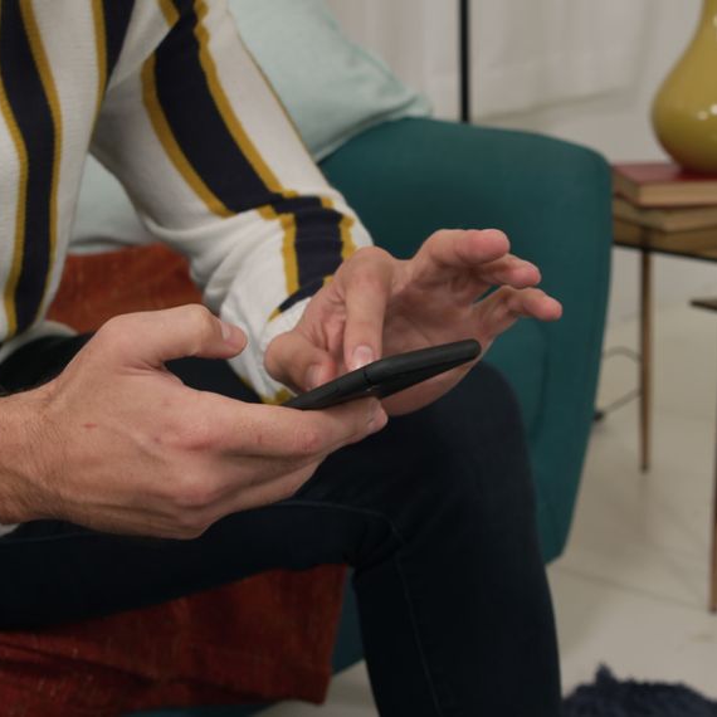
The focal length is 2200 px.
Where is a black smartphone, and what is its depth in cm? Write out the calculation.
Position in the image: (389, 375)
Edges: (284, 405), (479, 346)
Size in the image = sqrt((479 - 284)^2 + (405 - 346)^2) = 204 px
Real size ≈ 11.1 cm
Depth = focal length * real size / size in the image = 2200 * 11.1 / 204 = 119.7 cm
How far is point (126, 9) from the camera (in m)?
1.484
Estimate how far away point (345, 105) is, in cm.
202.0
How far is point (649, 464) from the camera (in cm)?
242.3
